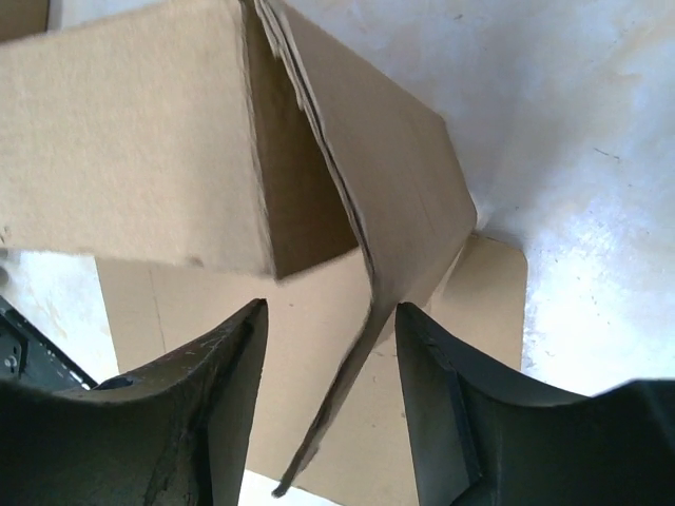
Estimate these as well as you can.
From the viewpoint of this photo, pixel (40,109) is 4.3in away.
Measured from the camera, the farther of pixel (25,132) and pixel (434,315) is pixel (434,315).
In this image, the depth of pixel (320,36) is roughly 3.8in.
